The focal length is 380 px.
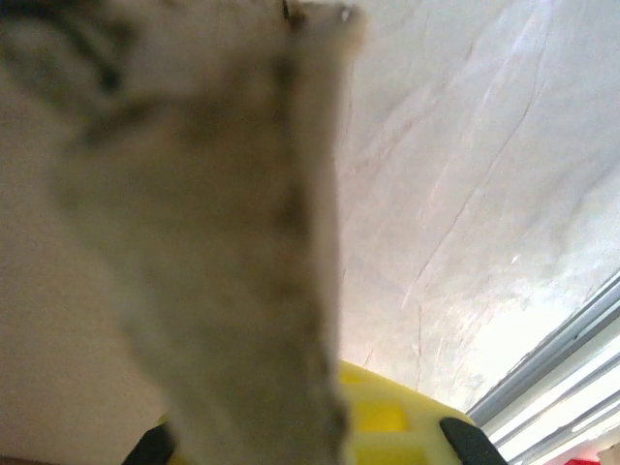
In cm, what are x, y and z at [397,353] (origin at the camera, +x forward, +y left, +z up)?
(24.6, -6.0, -7.7)

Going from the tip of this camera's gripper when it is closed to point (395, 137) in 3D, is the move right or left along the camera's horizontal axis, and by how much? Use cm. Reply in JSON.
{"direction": "right", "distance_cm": 3.5}

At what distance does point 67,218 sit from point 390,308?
0.17 meters

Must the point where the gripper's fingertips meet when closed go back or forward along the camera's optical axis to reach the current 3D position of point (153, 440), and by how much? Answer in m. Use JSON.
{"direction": "back", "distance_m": 0.033}

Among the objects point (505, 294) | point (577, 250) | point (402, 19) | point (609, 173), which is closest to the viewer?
point (402, 19)

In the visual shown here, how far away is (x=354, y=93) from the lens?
0.472 feet

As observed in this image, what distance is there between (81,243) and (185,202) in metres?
0.06

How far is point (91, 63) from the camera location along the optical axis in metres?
0.15

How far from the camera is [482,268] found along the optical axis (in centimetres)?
19.6

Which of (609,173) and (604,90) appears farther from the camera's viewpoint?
(609,173)

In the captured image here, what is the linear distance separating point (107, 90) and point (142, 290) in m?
0.10

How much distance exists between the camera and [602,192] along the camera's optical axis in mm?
163

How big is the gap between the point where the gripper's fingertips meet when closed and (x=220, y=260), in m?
0.10

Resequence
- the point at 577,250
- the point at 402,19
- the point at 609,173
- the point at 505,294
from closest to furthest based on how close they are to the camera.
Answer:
1. the point at 402,19
2. the point at 609,173
3. the point at 577,250
4. the point at 505,294

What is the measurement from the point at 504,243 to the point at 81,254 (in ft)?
0.69

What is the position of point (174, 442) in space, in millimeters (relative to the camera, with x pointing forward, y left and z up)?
(59, 20, -32)

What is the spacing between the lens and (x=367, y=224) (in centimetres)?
18.2

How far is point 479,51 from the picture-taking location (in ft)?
0.43

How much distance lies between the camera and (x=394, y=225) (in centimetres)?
18.2

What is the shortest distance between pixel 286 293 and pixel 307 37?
0.12 metres

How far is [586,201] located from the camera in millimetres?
167

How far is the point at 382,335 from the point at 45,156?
20.1cm

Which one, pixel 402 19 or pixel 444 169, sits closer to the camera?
pixel 402 19

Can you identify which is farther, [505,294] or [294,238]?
[505,294]

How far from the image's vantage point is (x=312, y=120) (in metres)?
0.15

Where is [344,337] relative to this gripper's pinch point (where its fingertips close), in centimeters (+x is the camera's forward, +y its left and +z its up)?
(14.6, -2.3, -3.0)

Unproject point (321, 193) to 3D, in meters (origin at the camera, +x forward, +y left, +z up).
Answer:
(0.173, -0.007, 0.018)
